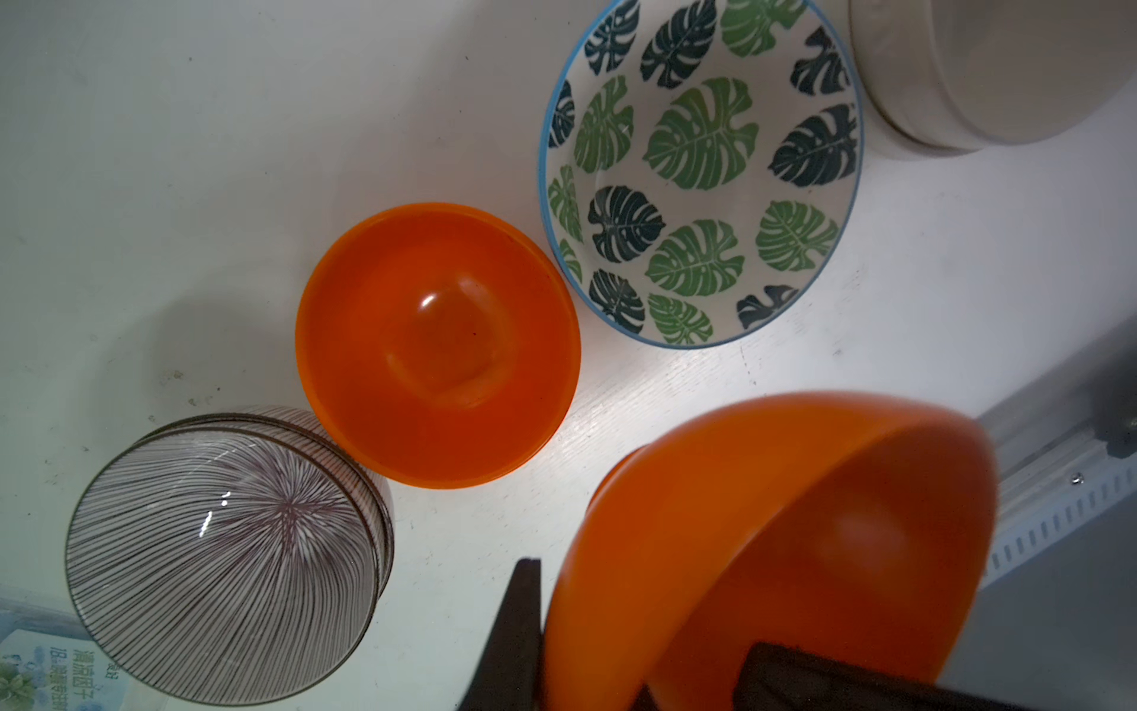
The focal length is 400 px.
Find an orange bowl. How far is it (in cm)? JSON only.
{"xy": [440, 334], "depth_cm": 19.2}
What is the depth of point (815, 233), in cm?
16.0
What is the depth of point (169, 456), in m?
0.158
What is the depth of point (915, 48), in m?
0.128
